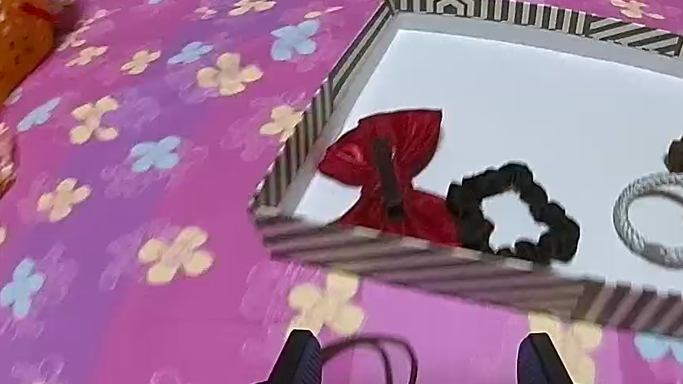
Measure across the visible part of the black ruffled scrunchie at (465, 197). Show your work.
Real size ~ 6.5 cm
Edge pixels: (447, 196), (576, 223)
Apparent size = sqrt((576 - 447)**2 + (223 - 196)**2) = 132 px
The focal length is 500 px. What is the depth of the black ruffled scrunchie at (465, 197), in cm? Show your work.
Distance from the camera = focal length * real size / apparent size = 500 * 6.5 / 132 = 24.6 cm
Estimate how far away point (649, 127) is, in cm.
29.5
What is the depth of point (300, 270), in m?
0.235
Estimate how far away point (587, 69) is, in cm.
33.3
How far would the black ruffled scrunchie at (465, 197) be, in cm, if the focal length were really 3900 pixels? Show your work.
Distance from the camera = focal length * real size / apparent size = 3900 * 6.5 / 132 = 192.0 cm
